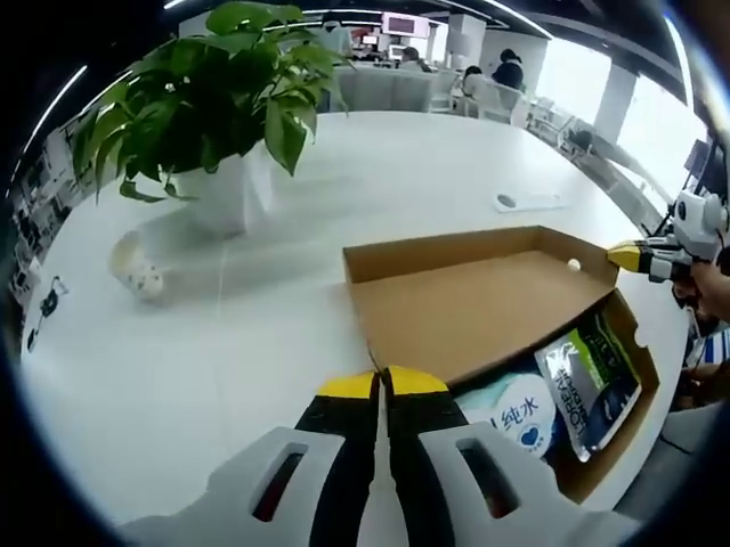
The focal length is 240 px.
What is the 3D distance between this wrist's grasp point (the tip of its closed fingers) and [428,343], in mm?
60

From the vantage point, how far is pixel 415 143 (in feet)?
1.833

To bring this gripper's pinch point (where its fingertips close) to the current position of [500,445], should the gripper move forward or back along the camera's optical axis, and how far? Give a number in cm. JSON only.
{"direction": "back", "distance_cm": 7.7}

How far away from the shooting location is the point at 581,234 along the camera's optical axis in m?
0.387

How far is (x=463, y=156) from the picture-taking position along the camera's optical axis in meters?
0.535

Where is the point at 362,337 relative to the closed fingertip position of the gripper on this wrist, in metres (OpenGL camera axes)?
(-0.010, -0.023, -0.110)

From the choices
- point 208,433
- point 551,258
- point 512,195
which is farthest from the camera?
point 512,195

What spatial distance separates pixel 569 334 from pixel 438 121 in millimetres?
793

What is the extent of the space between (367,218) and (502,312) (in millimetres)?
232

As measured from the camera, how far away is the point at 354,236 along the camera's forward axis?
0.325 meters

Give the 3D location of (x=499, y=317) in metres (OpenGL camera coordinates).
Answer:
(0.104, -0.045, -0.182)

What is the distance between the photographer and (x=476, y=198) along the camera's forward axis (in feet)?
1.349

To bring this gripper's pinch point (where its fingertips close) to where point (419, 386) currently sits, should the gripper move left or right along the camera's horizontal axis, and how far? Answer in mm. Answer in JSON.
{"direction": "right", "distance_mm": 20}

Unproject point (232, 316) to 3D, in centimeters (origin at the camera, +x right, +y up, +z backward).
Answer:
(-16.2, -5.9, -23.6)

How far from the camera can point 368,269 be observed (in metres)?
0.244

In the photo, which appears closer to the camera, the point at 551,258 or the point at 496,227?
the point at 551,258

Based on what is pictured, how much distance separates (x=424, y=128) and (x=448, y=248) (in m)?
0.562

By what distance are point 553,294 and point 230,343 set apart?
0.345 m

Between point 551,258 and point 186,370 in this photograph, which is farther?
point 551,258

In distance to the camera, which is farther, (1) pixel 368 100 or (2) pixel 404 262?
(1) pixel 368 100

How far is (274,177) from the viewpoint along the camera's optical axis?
41.8 centimetres

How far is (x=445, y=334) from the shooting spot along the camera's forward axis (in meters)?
0.173

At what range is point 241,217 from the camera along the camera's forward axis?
0.297 metres

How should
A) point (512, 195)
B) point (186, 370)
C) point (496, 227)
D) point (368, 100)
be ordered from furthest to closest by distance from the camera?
point (368, 100)
point (512, 195)
point (496, 227)
point (186, 370)

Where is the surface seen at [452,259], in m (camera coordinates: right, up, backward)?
(0.088, 0.006, -0.267)

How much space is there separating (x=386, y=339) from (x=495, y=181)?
45.6 centimetres

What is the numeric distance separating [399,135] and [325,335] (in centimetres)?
56.2
